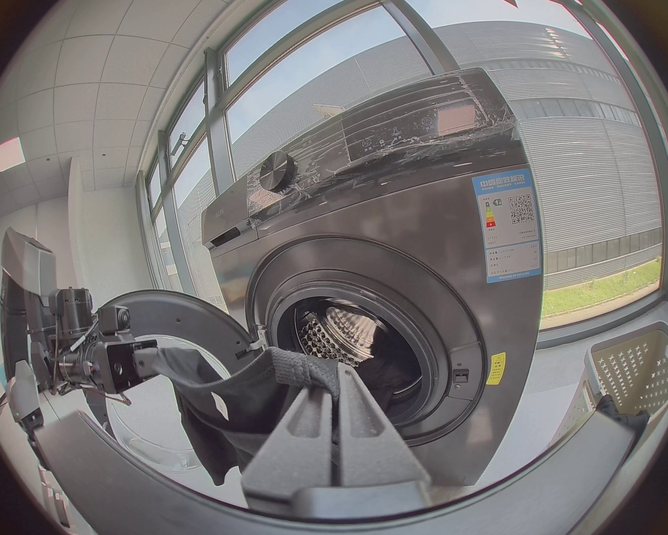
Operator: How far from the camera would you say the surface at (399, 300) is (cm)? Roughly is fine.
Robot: roughly 23 centimetres
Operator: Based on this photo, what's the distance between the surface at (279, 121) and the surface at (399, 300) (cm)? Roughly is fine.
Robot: roughly 133 centimetres
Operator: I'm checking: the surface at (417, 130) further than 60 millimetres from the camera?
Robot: yes
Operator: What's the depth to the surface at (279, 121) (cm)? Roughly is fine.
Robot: roughly 99 centimetres
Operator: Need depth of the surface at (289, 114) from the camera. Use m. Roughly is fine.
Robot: roughly 0.95 metres
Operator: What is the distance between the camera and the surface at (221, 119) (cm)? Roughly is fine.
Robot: roughly 112 centimetres
